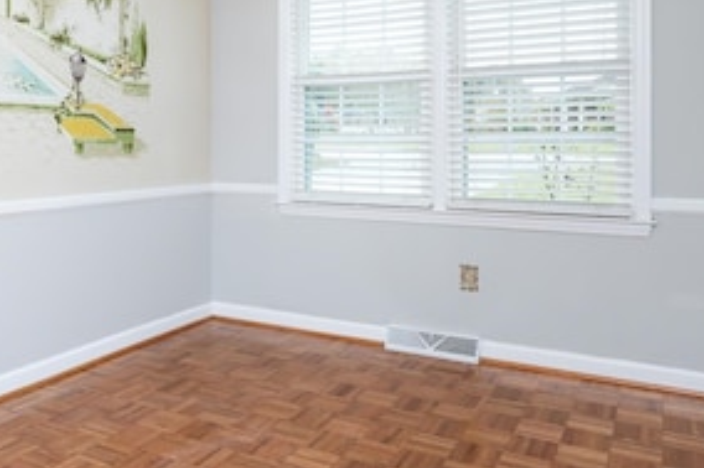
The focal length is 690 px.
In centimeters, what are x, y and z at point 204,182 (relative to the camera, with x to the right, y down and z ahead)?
(-91, -32, 413)

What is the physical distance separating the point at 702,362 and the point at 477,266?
99 centimetres

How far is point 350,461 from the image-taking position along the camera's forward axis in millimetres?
2540

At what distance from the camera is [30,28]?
9.33 ft

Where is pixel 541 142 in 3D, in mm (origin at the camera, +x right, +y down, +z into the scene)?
(886, -457, 3434)

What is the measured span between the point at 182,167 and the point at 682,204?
8.24 feet

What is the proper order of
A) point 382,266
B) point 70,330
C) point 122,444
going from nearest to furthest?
point 122,444, point 70,330, point 382,266

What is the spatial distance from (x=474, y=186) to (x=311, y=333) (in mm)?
1229

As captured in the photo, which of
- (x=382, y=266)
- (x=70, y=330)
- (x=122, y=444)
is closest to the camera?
(x=122, y=444)

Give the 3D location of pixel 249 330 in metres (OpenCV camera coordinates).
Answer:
(-0.61, 0.54, 4.06)

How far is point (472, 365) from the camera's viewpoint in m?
3.58

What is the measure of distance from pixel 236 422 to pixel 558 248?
5.53ft

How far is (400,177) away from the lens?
3.76 metres

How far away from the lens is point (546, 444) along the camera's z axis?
2756mm

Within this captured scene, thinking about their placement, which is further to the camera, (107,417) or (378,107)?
(378,107)

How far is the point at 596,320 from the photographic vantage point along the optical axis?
344 cm

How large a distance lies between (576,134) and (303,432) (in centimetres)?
183

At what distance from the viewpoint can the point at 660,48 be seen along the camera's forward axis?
10.4 ft

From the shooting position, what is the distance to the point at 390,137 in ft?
12.3

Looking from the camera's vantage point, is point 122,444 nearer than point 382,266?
Yes

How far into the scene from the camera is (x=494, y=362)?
3.61 metres

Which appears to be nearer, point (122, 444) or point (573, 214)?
point (122, 444)

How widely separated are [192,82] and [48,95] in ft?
3.60
